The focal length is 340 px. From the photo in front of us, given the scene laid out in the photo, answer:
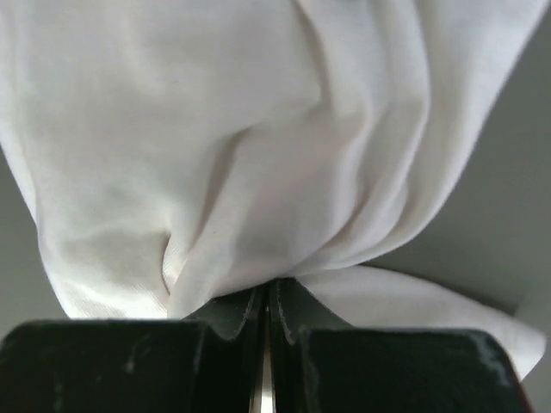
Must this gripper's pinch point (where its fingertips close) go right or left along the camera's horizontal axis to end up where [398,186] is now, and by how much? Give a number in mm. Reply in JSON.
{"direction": "right", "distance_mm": 50}

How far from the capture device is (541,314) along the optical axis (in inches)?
6.76

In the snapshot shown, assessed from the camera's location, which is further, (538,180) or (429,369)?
(538,180)

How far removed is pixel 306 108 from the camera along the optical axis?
12.2 cm

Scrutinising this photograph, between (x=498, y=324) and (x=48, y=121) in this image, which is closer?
(x=48, y=121)

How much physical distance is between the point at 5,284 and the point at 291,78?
0.537 ft

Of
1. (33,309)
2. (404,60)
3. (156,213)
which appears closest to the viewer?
(404,60)

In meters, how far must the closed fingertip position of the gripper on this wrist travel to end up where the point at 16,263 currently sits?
0.116

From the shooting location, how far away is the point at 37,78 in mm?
120

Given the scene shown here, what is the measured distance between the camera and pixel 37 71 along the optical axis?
119 millimetres

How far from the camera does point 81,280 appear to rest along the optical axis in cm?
14.9

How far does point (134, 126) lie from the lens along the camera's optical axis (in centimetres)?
12.5

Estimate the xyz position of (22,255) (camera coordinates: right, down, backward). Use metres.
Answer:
(-0.114, 0.021, -0.151)

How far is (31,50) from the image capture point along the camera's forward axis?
0.379 ft

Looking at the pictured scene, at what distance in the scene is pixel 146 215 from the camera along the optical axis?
0.138 metres

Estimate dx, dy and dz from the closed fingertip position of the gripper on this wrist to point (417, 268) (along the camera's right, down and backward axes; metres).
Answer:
(0.069, 0.007, -0.006)

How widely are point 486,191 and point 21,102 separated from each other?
0.182 meters

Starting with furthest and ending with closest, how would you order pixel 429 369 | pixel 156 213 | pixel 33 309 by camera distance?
pixel 33 309 → pixel 156 213 → pixel 429 369

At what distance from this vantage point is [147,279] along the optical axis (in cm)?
14.8

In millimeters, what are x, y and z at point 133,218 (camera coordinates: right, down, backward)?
(-58, 4, -139)

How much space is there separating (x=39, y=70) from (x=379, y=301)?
0.531 feet

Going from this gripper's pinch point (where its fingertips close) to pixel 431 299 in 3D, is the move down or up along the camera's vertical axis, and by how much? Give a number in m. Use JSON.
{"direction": "down", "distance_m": 0.021}

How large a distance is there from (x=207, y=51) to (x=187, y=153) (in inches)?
1.44

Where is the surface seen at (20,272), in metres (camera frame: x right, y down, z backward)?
(-0.120, 0.030, -0.156)

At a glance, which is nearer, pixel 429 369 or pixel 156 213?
pixel 429 369

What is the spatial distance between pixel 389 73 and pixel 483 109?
36 mm

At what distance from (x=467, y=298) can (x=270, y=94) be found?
131 mm
